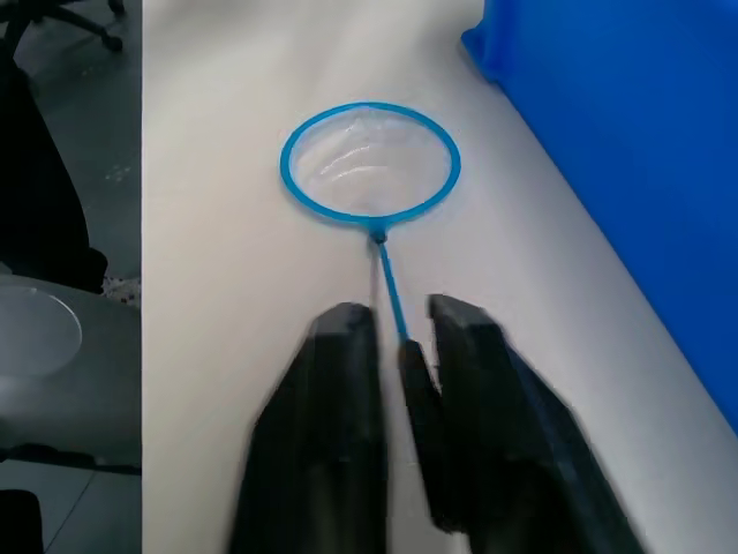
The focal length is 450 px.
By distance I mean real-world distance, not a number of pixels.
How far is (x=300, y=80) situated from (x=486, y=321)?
0.158m

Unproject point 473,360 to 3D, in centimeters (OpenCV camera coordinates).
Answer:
(1.6, 1.3, 6.9)

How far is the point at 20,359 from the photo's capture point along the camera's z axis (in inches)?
9.60

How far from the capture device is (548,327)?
0.125 m

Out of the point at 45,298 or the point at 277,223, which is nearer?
the point at 277,223

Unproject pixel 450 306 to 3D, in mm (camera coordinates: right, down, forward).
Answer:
(15, 6, 87)

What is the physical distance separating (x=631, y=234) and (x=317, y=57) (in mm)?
152

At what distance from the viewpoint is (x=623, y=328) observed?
12.5 centimetres

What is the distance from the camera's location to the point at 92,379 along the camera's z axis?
258mm

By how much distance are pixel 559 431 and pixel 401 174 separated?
11.8 centimetres

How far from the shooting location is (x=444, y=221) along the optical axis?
150 mm

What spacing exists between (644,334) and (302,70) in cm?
16.9

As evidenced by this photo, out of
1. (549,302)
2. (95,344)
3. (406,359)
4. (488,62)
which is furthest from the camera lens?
(95,344)

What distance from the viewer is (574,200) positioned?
0.504 feet

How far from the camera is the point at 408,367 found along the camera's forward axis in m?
0.088

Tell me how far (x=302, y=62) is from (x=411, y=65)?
49 mm

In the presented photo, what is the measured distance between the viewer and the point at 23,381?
0.791 ft

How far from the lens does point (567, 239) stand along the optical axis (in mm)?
143

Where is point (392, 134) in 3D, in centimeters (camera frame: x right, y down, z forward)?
(0.9, -5.4, 17.4)

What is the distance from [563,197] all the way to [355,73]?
4.09 inches

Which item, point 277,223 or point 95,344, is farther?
point 95,344

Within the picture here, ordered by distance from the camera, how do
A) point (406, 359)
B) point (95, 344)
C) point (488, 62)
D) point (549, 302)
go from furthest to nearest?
point (95, 344)
point (488, 62)
point (549, 302)
point (406, 359)
